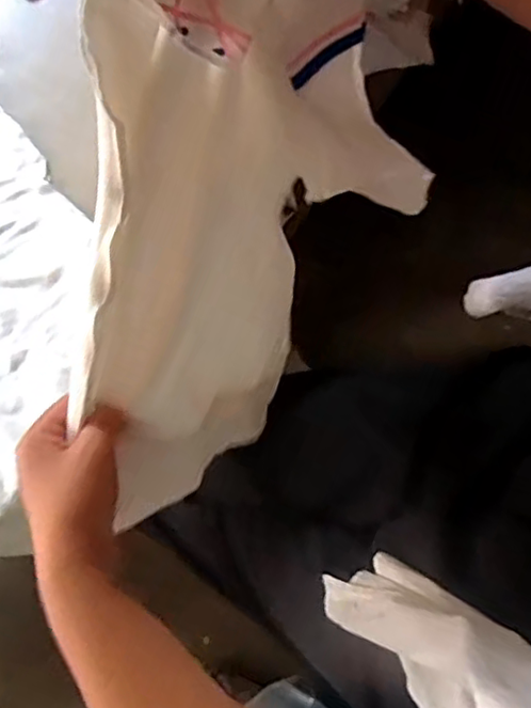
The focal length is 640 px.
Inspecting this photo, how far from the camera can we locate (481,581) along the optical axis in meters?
0.43

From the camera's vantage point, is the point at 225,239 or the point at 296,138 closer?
the point at 296,138

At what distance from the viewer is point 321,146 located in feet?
1.27

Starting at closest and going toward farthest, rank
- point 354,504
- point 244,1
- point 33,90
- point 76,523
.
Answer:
point 244,1 → point 76,523 → point 354,504 → point 33,90

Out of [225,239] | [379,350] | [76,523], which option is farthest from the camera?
[379,350]

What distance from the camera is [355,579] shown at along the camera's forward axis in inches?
20.59

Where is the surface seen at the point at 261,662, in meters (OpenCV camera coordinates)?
(-0.004, 0.428, 0.882)

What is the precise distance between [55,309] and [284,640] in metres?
0.38

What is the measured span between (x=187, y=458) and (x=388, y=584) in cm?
18.5

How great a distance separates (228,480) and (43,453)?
0.28 m

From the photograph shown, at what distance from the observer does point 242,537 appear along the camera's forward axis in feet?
2.15

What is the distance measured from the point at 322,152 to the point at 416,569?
0.32 meters

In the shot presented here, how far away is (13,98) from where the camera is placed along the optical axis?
653 millimetres

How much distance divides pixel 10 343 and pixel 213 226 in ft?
0.84

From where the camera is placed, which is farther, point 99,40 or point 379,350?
point 379,350

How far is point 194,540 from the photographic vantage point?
70.9 centimetres

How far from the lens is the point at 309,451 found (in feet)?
1.93

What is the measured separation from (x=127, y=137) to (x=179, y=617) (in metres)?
0.75

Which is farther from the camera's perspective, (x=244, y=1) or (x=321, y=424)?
(x=321, y=424)

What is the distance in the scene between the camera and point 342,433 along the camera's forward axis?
56.6 cm

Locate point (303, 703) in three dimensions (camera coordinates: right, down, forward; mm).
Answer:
(36, 323, 585)

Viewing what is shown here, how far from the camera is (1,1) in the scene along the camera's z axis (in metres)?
0.69

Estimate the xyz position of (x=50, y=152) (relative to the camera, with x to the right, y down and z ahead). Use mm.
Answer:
(-204, -192, 635)
